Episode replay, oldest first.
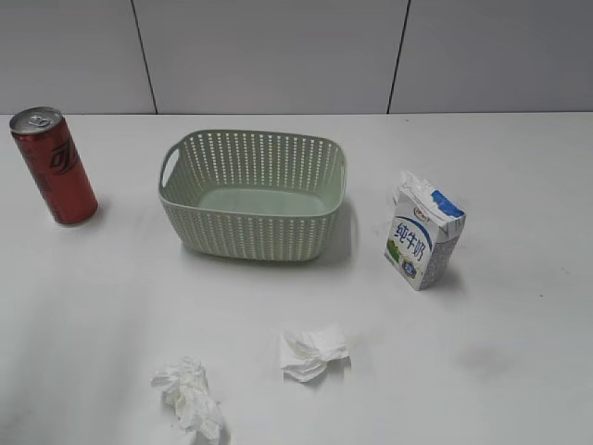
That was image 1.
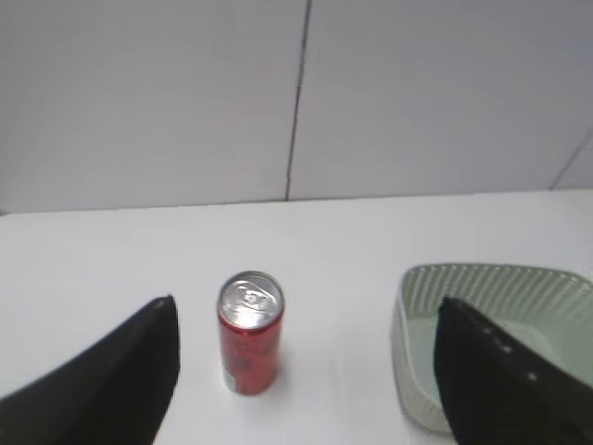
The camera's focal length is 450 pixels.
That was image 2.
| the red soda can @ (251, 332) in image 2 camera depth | 36 centimetres |
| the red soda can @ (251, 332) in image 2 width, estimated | 5 centimetres |
